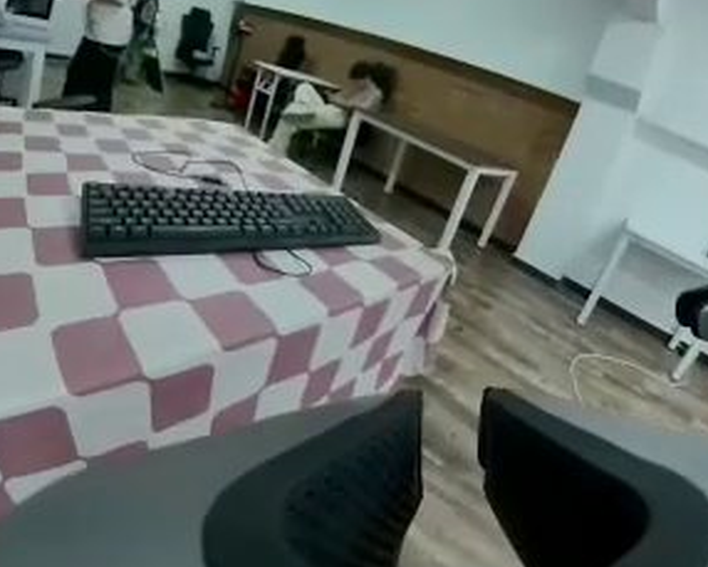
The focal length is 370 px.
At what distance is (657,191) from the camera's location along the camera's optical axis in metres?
2.191

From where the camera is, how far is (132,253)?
0.454 meters

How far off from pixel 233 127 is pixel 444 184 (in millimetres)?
2748

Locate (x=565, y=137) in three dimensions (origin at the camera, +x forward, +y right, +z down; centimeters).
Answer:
(261.2, 172.2, -118.4)

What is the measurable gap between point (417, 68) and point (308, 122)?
4.056 feet

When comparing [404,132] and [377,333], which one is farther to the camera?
[404,132]

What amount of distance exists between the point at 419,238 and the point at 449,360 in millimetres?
1367

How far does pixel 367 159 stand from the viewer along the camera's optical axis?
4.039m

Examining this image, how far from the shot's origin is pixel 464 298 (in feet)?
7.601

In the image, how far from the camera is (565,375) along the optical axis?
186.1cm

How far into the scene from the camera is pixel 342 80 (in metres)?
4.022

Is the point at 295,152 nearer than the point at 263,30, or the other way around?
the point at 295,152

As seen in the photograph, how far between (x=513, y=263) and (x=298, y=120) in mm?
2342

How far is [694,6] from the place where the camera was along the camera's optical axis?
1.527m

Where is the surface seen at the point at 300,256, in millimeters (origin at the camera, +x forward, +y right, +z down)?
(582, -80, -40)

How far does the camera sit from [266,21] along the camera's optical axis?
4.689m

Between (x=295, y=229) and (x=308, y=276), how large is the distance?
0.300 feet

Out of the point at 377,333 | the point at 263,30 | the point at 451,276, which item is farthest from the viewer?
the point at 263,30

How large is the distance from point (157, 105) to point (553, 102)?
431.8 centimetres

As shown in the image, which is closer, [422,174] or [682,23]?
[682,23]

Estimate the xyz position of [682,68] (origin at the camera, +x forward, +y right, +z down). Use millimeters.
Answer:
(1761, 2342, -1520)

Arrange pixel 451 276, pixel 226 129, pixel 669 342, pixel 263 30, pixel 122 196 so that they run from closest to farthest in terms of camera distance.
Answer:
pixel 122 196
pixel 451 276
pixel 226 129
pixel 669 342
pixel 263 30

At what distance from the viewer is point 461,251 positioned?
2979 millimetres
